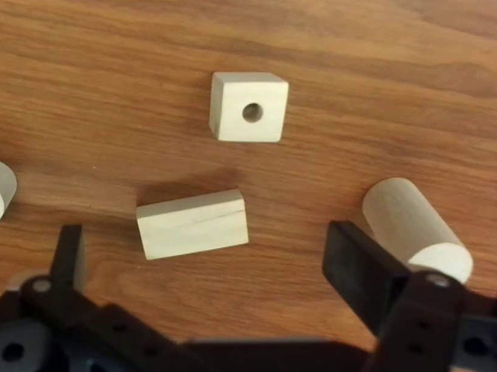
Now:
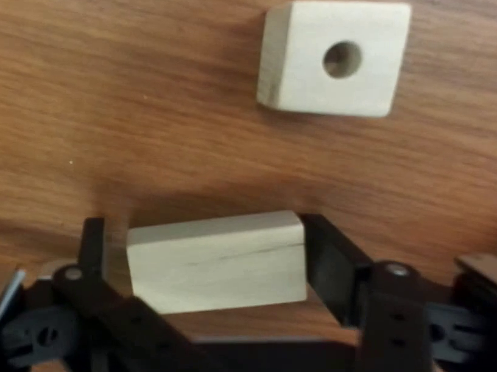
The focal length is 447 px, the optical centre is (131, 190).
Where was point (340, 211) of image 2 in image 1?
[263, 188]
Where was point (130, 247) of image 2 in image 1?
[138, 219]
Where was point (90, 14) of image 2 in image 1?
[103, 78]
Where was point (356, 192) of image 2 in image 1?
[272, 176]
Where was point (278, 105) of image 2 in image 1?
[219, 138]
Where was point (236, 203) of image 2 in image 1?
[199, 187]
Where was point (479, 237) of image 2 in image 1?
[346, 198]
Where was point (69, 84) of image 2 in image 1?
[91, 120]
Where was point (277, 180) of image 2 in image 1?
[224, 171]
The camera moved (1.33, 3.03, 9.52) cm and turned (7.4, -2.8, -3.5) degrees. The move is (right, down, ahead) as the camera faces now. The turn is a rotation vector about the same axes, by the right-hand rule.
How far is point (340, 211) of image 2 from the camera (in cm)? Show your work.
Match in image 1: (263, 188)
Lens distortion: small
With the camera's turn undone = (263, 188) rotated by (-7.4, 2.8, 3.5) degrees = (287, 255)
Shift in x = 287 - 340 = -53 px
Pixels from centre = 287 - 131 = 156 px
Depth = (focal length * move right - pixels from centre * move ahead) / shift = (447 * 1.33 - 156 * 9.52) / (-53) = (594.51 - 1485.12) / (-53) = -890.61 / (-53) = 16.8 cm
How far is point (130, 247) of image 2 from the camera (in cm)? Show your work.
Match in image 1: (138, 219)
Lens distortion: small
With the camera's turn undone = (138, 219) rotated by (-7.4, 2.8, 3.5) degrees = (157, 279)
Shift in y = 279 - 247 = 32 px
Pixels from centre = 279 - 190 = 89 px
Depth = (focal length * move down - pixels from centre * move ahead) / shift = (447 * 3.03 - 89 * 9.52) / 32 = (1354.41 - 847.28) / 32 = 507.13 / 32 = 15.8 cm
